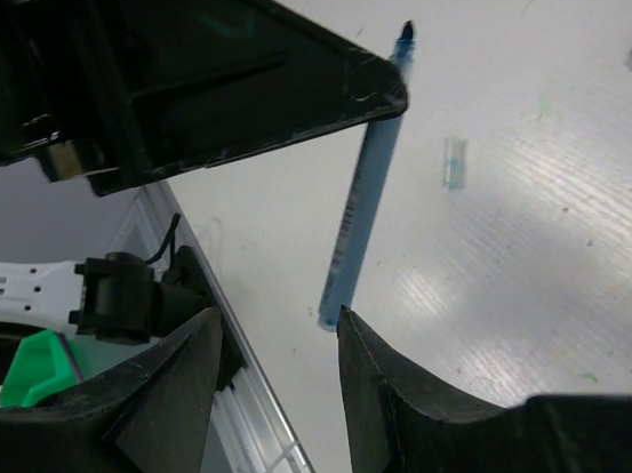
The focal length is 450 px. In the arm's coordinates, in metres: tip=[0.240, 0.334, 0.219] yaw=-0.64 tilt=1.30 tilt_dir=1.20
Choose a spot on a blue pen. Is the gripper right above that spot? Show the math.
Blue pen: at (380, 139)
Where the gripper would land: (515, 363)
Offset right in the image: about 0.039 m (measured in the arm's xy plane; from this camera angle, the point appears left of the landing spot)
Offset up in the image: about 0.054 m
Image right, in the arm's axes = (cos(yaw), sin(yaw)) = (cos(-0.64), sin(-0.64)) = (0.802, -0.597)
Image up, in the arm's axes = (-sin(yaw), cos(yaw)) = (0.597, 0.802)
Move = offset right * image right + offset up * image up = 0.039 * (0.802, -0.597) + 0.054 * (0.597, 0.802) = (0.064, 0.020) m
Goal = tip + move = (0.240, 0.334) + (0.064, 0.020) = (0.304, 0.354) m
Length of the move = sqrt(0.064^2 + 0.020^2) = 0.067 m
Lined up (within 0.02 m)? 0.067 >= 0.02, so no
